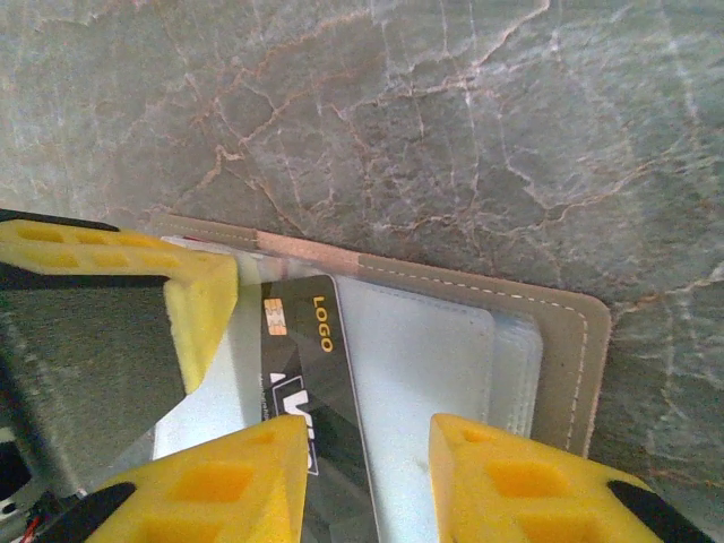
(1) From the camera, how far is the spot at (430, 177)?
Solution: 10.3 cm
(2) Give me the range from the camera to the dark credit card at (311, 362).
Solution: 12.5 cm
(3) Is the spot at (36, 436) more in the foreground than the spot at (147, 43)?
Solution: yes
